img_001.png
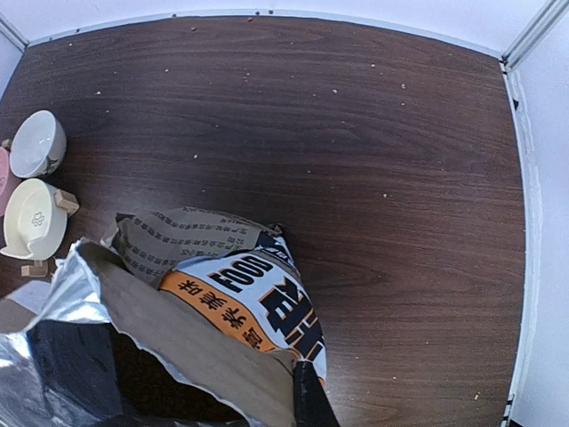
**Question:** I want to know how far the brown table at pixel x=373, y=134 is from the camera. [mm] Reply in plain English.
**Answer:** 409 mm, roughly.

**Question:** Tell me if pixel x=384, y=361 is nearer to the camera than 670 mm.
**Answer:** yes

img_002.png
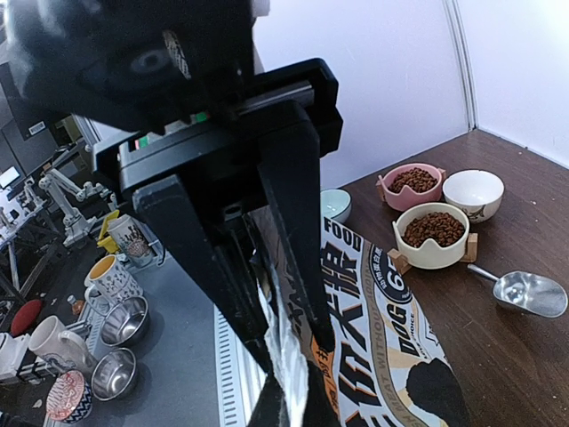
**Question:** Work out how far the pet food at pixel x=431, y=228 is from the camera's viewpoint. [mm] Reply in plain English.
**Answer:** It's roughly 461 mm from the lens.

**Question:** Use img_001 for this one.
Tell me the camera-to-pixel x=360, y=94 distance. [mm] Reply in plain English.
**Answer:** It's roughly 423 mm from the lens.

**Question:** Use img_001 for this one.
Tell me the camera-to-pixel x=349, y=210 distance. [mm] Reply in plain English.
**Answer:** Close to 387 mm.

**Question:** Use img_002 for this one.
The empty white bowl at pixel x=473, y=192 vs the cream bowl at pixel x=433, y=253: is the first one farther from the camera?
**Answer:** yes

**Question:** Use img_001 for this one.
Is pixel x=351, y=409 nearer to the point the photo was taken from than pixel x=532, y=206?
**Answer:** yes

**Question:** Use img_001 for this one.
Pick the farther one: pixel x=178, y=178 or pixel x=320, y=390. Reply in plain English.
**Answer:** Pixel x=178, y=178 is farther.

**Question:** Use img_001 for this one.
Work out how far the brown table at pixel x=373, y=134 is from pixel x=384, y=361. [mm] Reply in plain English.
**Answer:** That's roughly 309 mm.

